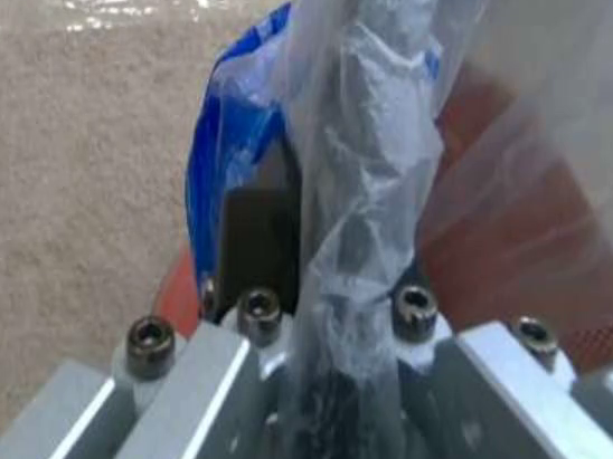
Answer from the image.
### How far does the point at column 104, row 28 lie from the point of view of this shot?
Depth: 40.6 cm.

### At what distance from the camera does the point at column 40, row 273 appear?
It's 34.8 cm away.

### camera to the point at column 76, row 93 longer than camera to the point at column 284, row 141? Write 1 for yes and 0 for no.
1

